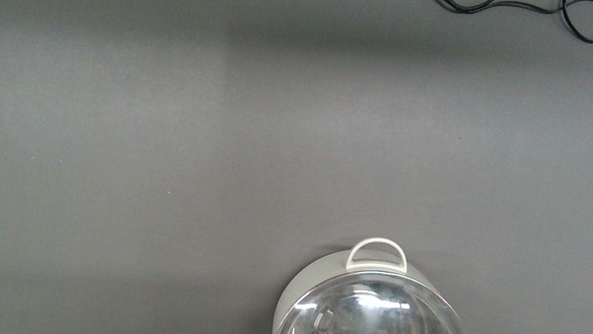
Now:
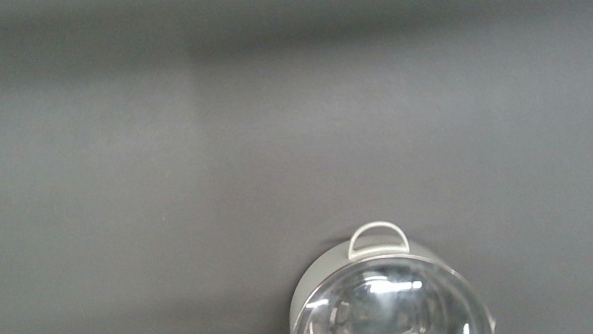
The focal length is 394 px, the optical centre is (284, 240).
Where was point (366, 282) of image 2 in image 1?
[356, 294]
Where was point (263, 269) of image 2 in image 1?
[257, 262]
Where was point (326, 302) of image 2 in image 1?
[315, 306]
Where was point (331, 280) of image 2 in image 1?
[325, 286]
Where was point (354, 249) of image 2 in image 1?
[353, 260]
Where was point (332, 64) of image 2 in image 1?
[366, 74]
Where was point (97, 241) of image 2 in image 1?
[97, 201]
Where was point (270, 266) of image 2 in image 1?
[264, 260]
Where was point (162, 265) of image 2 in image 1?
[158, 238]
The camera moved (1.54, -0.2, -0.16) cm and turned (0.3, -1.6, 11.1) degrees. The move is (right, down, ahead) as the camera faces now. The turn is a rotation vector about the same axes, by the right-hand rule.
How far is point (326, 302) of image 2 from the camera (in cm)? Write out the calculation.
Same point in image 1: (315, 306)
Lens distortion: small
Without the rotation = (315, 306) rotated by (-0.3, 1.6, -11.1) degrees = (338, 300)
Parallax in x = 338 - 326 = 12 px
Pixels from centre = 338 - 284 = 54 px
Depth = (focal length × move right - pixels from centre × move ahead) / parallax = (394 × 1.54 - 54 × (-0.16)) / 12 = (606.76 - (-8.64)) / 12 = 615.4 / 12 = 51.3 cm
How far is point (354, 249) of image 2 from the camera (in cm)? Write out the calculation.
Same point in image 1: (353, 260)
Lens distortion: small
Without the rotation = (353, 260) rotated by (-0.3, 1.6, -11.1) degrees = (367, 247)
Parallax in x = 367 - 354 = 13 px
Pixels from centre = 367 - 284 = 83 px
Depth = (focal length × move right - pixels from centre × move ahead) / parallax = (394 × 1.54 - 83 × (-0.16)) / 13 = (606.76 - (-13.28)) / 13 = 620.04 / 13 = 47.7 cm
